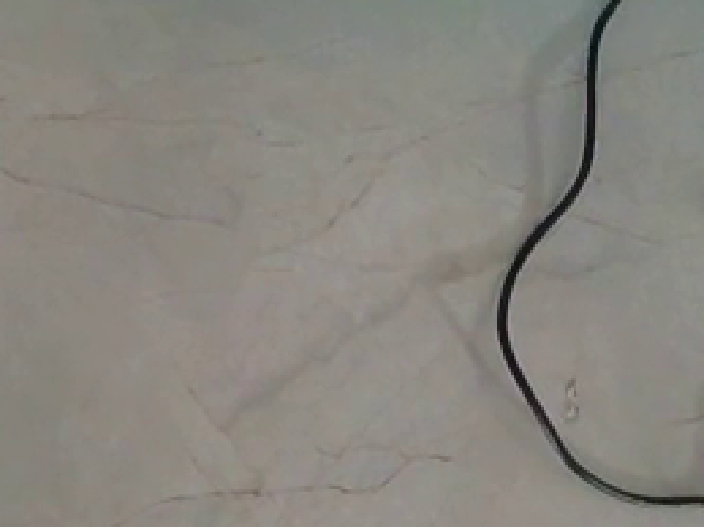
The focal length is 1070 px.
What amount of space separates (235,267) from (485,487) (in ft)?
0.28

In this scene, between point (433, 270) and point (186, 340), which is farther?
point (433, 270)

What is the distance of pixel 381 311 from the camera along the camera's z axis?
0.28m

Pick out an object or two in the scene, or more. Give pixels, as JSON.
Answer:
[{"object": "black cable", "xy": [553, 221]}]

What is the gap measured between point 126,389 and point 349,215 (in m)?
0.07

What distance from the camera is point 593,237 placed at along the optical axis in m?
0.30

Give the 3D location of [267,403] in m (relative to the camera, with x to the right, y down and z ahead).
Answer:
(-0.022, 0.035, 0.269)

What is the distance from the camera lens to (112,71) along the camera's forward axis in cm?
26.6

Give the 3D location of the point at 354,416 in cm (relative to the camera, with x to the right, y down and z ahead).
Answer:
(0.0, 3.9, 27.6)

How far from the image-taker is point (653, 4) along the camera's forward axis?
31.8cm

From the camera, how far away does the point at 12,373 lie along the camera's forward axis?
0.821 ft

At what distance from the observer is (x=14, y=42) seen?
259 mm

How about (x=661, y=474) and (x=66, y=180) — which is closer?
(x=66, y=180)

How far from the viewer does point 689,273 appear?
31.1cm

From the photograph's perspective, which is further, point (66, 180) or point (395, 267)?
point (395, 267)

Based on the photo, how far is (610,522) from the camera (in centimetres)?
29.4

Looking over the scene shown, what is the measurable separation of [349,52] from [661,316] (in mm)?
114

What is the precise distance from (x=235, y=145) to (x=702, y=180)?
0.14m
